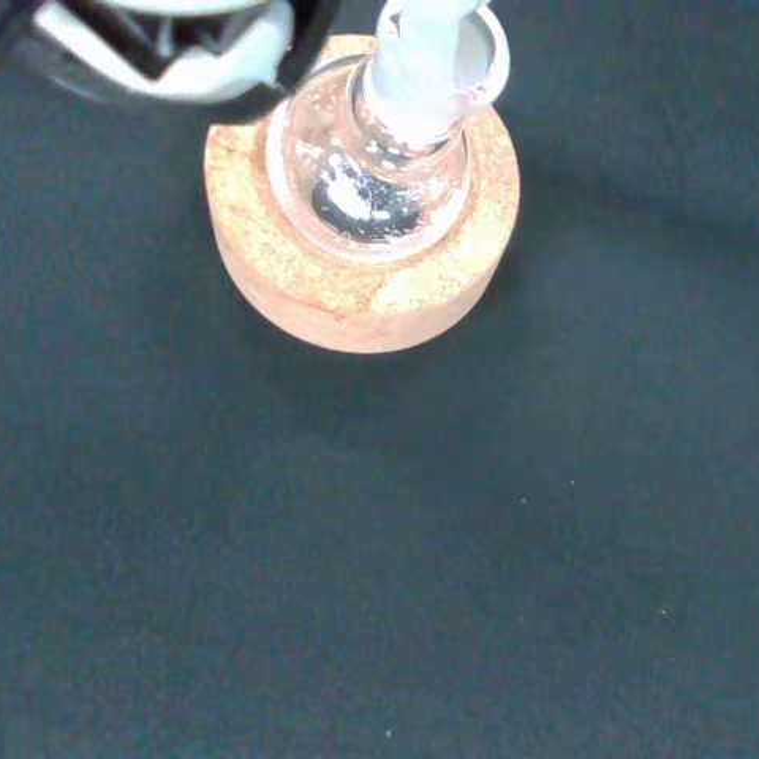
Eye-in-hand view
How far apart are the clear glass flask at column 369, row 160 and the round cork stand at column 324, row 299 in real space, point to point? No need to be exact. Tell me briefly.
Around 4 cm.
